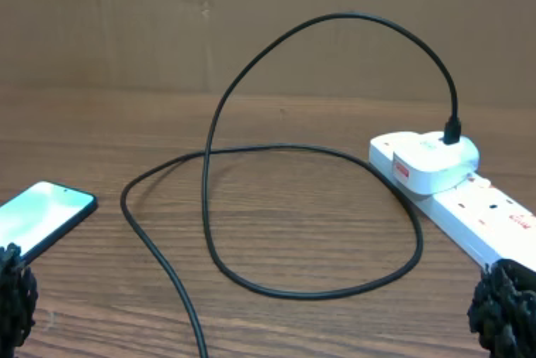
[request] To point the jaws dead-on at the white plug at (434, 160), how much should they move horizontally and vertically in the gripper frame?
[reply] Right: 14.0 centimeters, down: 12.3 centimeters
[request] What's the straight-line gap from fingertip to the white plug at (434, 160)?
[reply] About 31.9 centimeters
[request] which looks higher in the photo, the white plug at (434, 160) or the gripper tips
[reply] The white plug at (434, 160)
